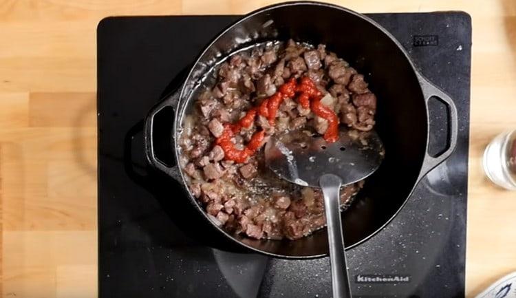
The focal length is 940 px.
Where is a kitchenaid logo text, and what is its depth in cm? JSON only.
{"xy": [382, 279], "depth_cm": 95.9}
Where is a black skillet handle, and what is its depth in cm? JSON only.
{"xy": [452, 122], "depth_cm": 87.1}
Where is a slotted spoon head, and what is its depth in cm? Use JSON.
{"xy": [324, 156], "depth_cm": 91.8}
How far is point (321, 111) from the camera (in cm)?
92.2
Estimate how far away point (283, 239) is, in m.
0.940
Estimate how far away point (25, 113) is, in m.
0.970
